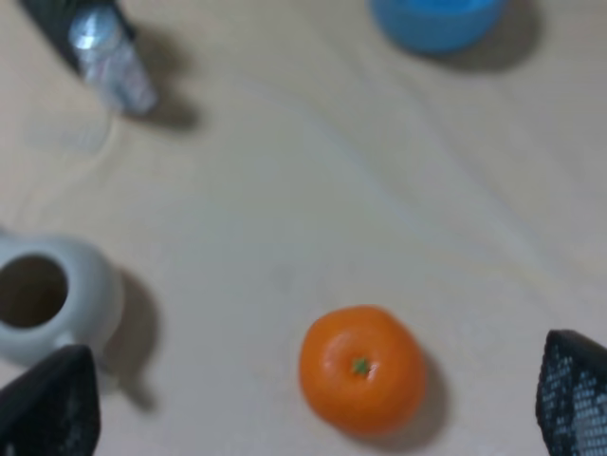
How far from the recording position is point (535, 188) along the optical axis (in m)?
0.411

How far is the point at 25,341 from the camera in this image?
0.336m

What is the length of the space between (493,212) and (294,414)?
19.3 centimetres

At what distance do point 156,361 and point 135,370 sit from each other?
0.047 feet

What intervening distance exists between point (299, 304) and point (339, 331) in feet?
0.230

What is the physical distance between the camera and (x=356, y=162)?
1.392ft

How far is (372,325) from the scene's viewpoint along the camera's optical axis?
322 millimetres

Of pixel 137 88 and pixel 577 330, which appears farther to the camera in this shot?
pixel 137 88

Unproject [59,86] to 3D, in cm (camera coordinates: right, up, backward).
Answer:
(-19.3, 11.1, -45.8)

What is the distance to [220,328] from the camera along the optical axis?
38.6cm

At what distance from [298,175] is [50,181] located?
0.182 metres

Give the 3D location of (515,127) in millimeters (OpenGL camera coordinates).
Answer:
(154, 74, -429)

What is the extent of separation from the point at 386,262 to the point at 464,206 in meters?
0.069

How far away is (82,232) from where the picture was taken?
16.32 inches

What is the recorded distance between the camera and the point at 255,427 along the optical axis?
1.193 ft

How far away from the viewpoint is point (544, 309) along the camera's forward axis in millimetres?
381

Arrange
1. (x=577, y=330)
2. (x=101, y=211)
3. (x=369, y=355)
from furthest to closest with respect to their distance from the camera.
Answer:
(x=101, y=211), (x=577, y=330), (x=369, y=355)

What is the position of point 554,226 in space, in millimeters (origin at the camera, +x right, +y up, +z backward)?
(171, 1, -400)

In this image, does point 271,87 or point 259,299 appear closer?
point 259,299

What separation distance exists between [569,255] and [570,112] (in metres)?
0.112

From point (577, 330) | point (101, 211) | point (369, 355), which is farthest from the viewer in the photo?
point (101, 211)

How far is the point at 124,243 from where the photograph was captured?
41.0 cm
